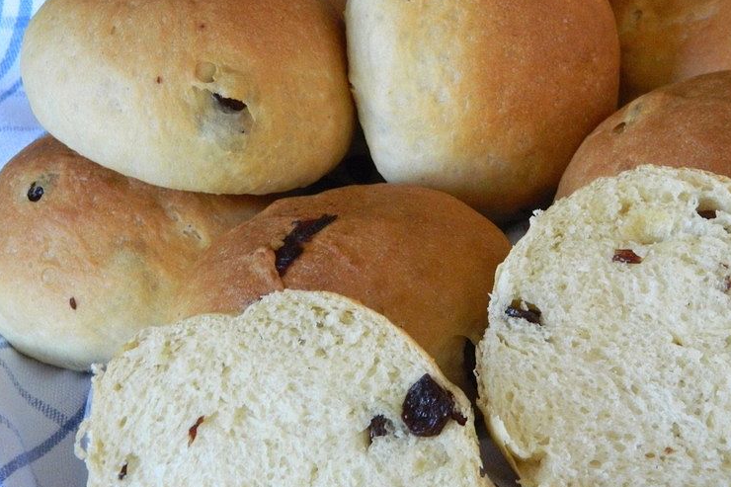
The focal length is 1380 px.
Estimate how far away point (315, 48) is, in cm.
37.5
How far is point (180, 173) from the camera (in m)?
0.362
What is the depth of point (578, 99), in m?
0.390
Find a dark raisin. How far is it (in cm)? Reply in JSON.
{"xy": [429, 407], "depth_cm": 29.0}
